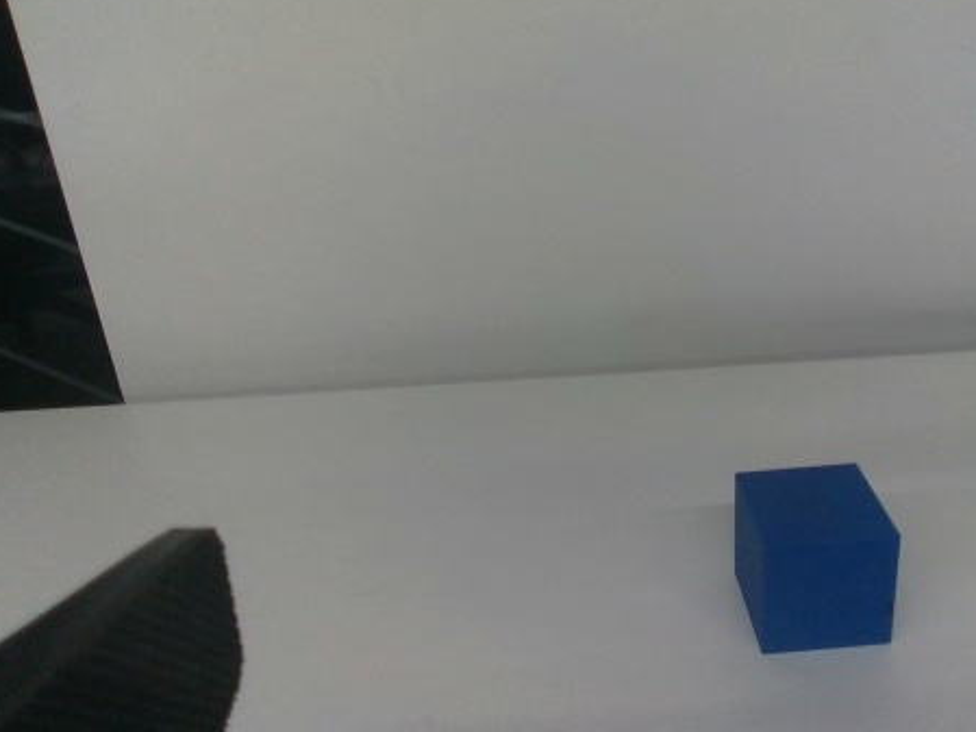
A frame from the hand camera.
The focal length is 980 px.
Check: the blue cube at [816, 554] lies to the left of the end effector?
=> nope
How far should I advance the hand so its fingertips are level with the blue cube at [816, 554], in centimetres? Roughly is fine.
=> 20 centimetres
